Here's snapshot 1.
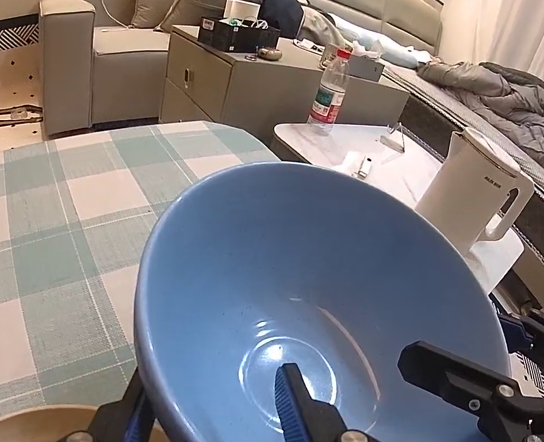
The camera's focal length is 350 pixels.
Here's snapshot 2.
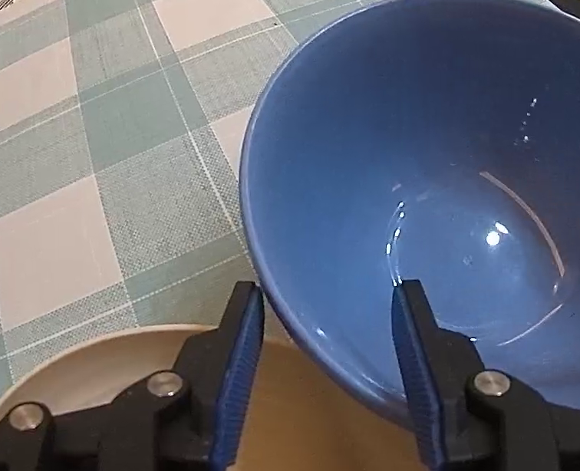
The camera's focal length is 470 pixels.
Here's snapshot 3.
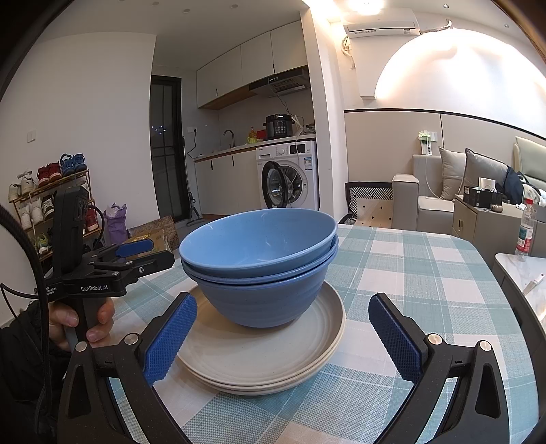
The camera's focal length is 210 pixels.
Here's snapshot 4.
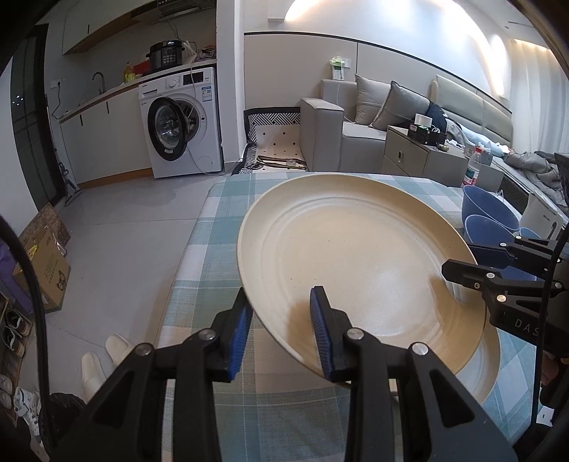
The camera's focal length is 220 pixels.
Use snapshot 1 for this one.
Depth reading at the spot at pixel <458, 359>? Roughly 0.122 m.
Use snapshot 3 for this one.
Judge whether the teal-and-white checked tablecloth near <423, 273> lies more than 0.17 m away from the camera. Yes.
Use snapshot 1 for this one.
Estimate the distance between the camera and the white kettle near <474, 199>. Roughly 0.565 m.
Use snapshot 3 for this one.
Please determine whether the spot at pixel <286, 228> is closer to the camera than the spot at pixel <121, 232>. Yes.
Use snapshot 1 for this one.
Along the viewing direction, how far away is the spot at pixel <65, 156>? Roughly 0.385 m.
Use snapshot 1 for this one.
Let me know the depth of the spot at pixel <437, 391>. Roughly 0.124 m.
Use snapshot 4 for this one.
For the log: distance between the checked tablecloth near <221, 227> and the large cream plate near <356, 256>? Roughly 0.264 m.
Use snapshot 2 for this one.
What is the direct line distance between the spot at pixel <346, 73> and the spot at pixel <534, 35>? Roughly 0.083 m.
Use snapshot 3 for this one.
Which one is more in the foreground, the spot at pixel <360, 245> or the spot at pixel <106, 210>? The spot at pixel <360, 245>.
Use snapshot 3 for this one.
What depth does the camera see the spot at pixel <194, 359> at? Roughly 0.169 m.
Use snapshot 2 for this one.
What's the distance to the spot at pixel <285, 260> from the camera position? Roughly 0.133 m.
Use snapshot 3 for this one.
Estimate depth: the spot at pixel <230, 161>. Roughly 2.259 m.
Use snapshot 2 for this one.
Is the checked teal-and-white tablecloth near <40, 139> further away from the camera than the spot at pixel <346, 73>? Yes.
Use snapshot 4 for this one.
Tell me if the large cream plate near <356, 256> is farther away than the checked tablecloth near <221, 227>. No.
